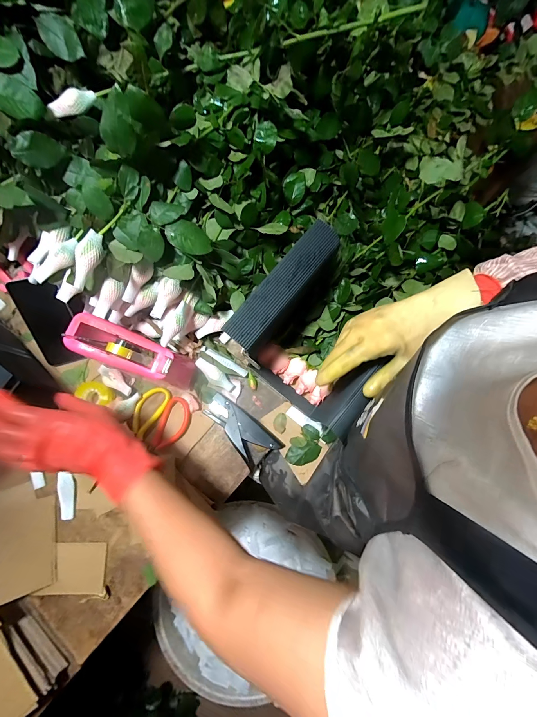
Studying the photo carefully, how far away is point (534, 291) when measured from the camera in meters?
0.244

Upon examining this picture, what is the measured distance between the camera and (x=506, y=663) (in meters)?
0.119

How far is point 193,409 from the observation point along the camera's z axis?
54.5 centimetres

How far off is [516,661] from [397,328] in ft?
0.934

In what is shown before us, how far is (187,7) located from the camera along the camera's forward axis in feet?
1.502

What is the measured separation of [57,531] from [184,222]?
0.562m

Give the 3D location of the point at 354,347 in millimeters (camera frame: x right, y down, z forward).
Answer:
(105, -13, 357)

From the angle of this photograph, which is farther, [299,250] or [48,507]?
[48,507]

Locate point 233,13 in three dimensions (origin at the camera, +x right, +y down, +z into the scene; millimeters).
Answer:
(-60, -590, 499)

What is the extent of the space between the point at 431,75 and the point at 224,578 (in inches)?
40.53

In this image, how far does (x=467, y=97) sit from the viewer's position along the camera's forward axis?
68.0 centimetres

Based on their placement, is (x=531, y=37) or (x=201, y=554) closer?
(x=201, y=554)

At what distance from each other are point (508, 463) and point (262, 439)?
0.393m

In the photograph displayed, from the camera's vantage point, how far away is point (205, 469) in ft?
1.768

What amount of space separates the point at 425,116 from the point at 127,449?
0.901m

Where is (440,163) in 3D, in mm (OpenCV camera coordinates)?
(302, -341, 510)

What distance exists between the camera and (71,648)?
1.574ft

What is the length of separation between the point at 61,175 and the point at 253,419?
1.613 ft

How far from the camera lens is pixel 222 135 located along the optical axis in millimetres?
445

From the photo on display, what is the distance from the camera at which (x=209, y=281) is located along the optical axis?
470mm

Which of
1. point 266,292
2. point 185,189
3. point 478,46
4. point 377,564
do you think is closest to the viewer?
point 377,564

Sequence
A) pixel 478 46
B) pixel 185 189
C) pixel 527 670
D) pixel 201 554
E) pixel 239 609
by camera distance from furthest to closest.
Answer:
pixel 478 46, pixel 185 189, pixel 201 554, pixel 239 609, pixel 527 670
